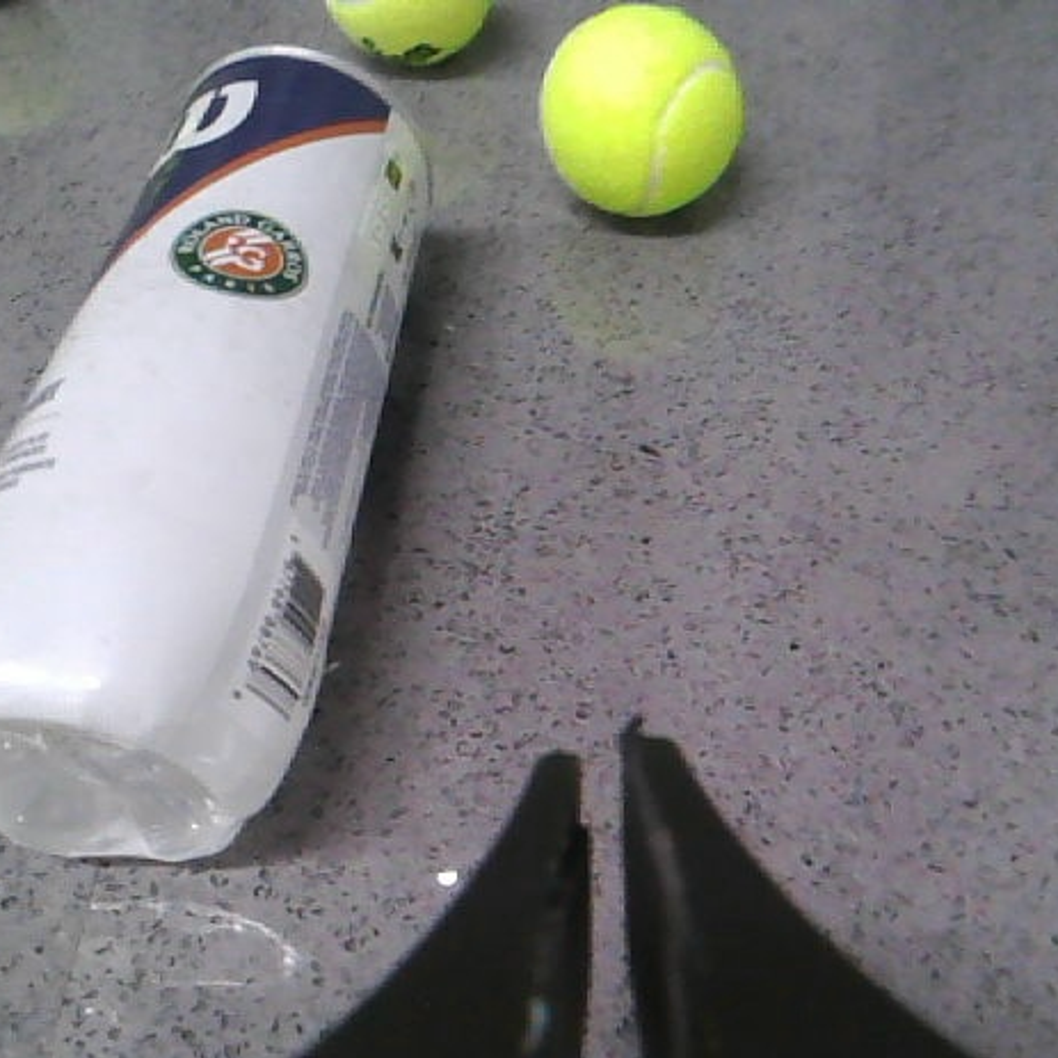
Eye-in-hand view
Question: How wide does the hand have to open to take the can at (x=183, y=478)? Round it. Spell it out.
Answer: Seven centimetres

Question: Report the depth value at the can at (x=183, y=478). Round it. Spell it out.
Answer: Twenty-two centimetres

Question: Okay, and how long is the can at (x=183, y=478)? Round it. Spell it out.
Answer: Twenty-one centimetres

